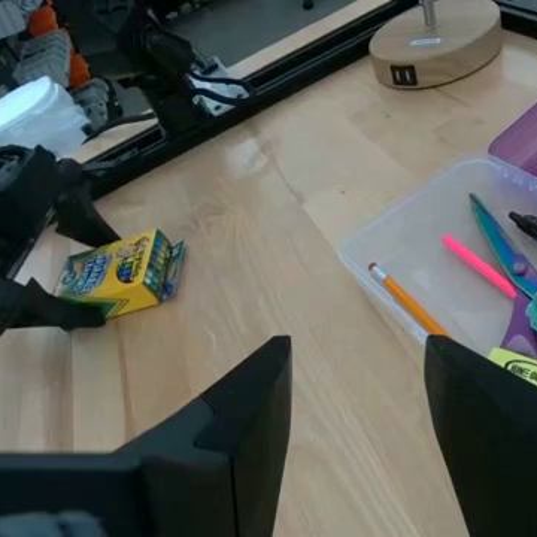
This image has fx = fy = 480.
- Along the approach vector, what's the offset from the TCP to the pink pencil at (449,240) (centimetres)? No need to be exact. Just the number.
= 23
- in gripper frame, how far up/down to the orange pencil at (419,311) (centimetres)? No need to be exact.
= 8 down
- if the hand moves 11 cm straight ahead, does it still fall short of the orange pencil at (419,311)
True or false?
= true
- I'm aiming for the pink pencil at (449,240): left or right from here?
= right
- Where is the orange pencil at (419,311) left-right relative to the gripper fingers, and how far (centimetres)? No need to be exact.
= 6 to the right
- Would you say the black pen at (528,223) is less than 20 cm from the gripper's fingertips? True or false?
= false
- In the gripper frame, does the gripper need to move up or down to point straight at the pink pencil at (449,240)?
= down
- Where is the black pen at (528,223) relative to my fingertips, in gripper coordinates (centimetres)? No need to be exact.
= 13 to the right, 3 down and 22 forward
